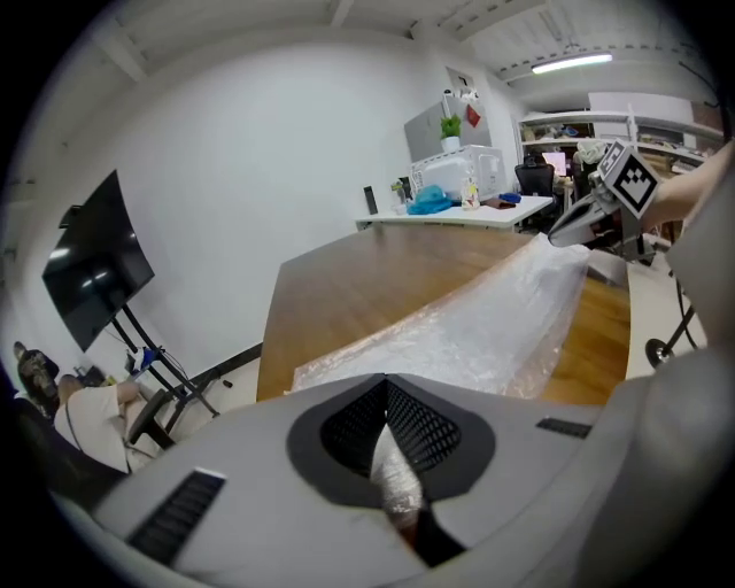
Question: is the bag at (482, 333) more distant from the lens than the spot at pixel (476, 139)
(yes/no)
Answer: No.

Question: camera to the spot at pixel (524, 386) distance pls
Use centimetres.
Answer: Around 10.5 cm.

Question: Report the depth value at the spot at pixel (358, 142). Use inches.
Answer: Around 42.5 in.

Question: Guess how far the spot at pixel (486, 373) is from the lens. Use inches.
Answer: Around 5.1 in.

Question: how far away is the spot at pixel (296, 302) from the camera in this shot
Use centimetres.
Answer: Around 33.4 cm.

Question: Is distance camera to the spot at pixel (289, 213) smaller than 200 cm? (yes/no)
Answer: Yes.

